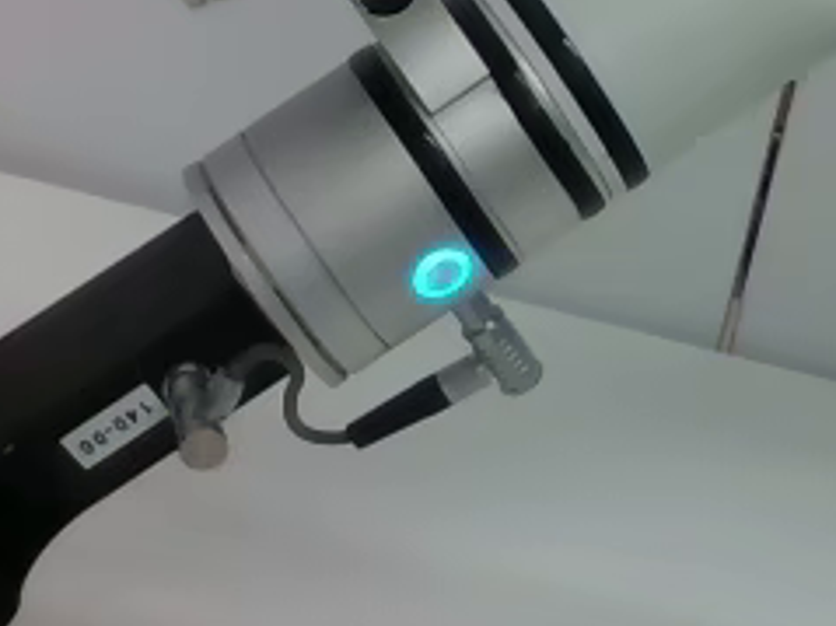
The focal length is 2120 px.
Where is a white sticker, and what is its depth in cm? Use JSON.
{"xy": [131, 414], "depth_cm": 42.8}
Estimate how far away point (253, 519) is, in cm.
60.9
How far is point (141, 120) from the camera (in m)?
0.827
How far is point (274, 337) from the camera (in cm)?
43.8
